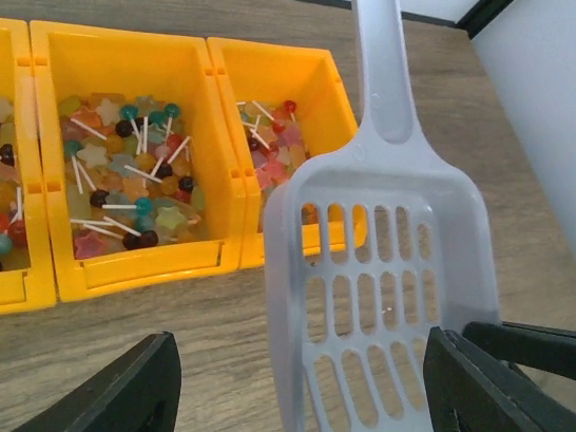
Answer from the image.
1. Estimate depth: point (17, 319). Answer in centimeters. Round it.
About 28cm from the camera.
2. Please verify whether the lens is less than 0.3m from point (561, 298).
nope
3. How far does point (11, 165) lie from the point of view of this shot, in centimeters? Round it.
Roughly 30cm.
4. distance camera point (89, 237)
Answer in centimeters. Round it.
Its depth is about 30cm.
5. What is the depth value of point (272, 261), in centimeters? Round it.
Maybe 13cm.
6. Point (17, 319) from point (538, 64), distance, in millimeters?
Roughly 728mm in a straight line.
